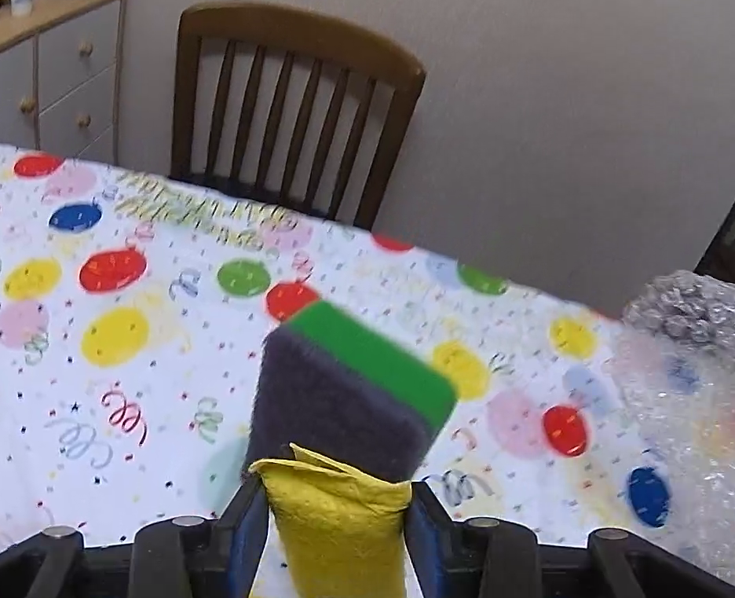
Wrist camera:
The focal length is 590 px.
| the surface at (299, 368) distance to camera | 203mm |
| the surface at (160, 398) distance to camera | 294mm |
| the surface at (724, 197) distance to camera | 1046mm |
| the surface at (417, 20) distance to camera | 926mm |
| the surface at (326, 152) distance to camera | 1032mm |
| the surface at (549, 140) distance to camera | 1032mm |
